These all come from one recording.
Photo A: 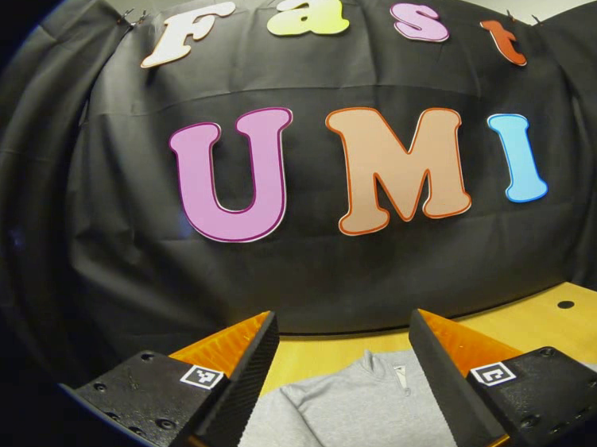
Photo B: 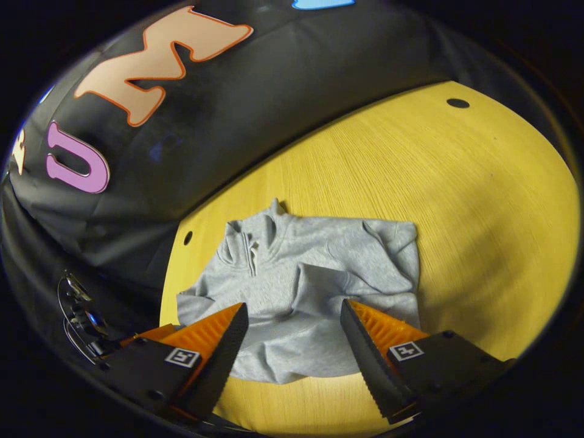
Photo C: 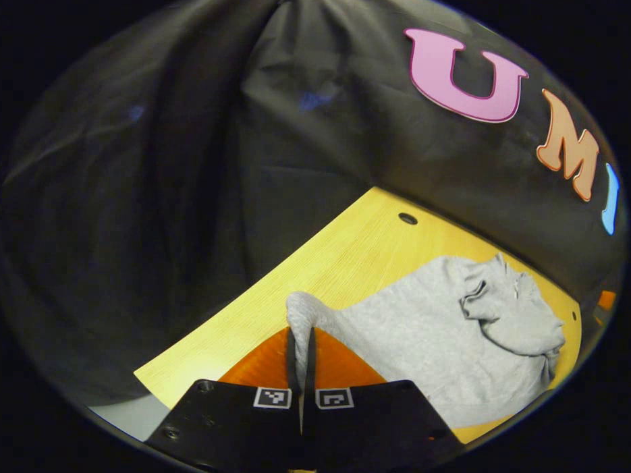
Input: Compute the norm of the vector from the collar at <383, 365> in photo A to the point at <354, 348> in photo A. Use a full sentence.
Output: The direct distance between the collar at <383, 365> in photo A and the point at <354, 348> in photo A works out to 4.1 inches.
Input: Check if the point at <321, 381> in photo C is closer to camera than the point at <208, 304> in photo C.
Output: Yes.
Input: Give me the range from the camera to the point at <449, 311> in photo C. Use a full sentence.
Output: The point at <449, 311> in photo C is at a depth of 10.0 inches.
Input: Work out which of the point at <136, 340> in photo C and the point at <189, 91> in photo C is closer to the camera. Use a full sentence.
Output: Looking at the point at <136, 340> in photo C and the point at <189, 91> in photo C, what sits nearer the lens is the point at <189, 91> in photo C.
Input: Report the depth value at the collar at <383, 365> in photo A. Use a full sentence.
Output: Relative to the camera, the collar at <383, 365> in photo A sits at a depth of 16.5 inches.
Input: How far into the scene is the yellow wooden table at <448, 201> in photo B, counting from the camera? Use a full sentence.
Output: Along the camera's viewing axis, the yellow wooden table at <448, 201> in photo B is 7.0 inches out.
